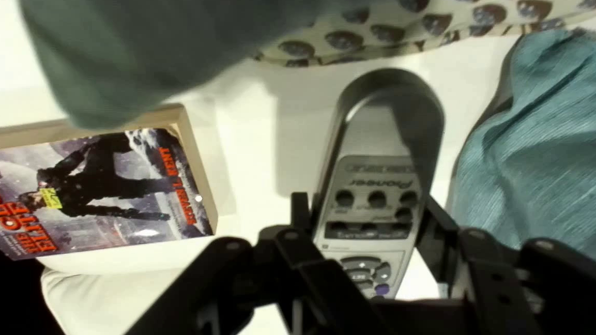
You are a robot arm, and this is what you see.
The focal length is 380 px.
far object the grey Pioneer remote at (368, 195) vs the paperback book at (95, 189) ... The paperback book
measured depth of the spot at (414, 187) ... 14.5 cm
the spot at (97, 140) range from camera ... 25.7 cm
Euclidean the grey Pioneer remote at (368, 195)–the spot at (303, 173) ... 17.1 cm
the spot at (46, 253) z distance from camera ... 30.7 cm
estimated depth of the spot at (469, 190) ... 28.7 cm
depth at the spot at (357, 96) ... 12.9 cm
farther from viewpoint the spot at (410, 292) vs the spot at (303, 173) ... The spot at (410, 292)
